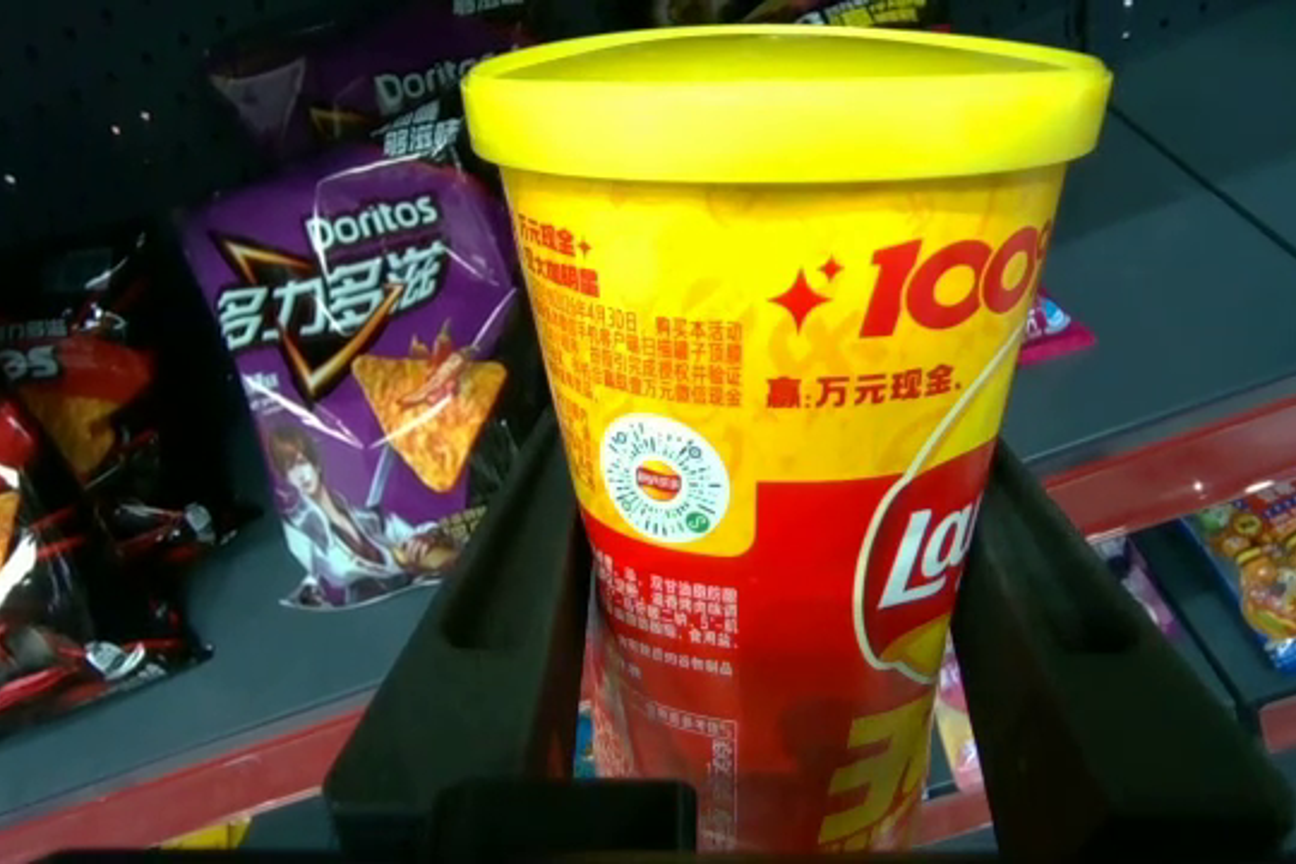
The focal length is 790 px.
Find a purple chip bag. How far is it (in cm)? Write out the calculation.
Pixel: (346, 255)
Opposite edges: (250, 404), (499, 333)
Size in the image = sqrt((499 - 250)**2 + (404 - 333)**2) = 259 px
Real size ~ 13.0 cm
Distance from the camera = focal length * real size / size in the image = 790 * 13.0 / 259 = 39.7 cm
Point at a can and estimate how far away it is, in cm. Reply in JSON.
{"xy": [783, 183], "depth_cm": 6.2}
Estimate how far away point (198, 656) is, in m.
0.457
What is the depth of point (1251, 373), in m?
0.338
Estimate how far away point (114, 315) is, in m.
0.505
